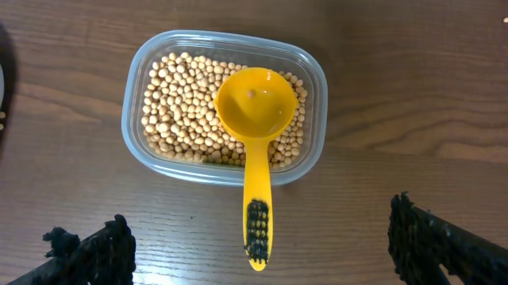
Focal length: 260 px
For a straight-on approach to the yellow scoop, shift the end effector 0.4 centimeters to the right and 0.7 centimeters up.
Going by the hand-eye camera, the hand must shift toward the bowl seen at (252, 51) up.
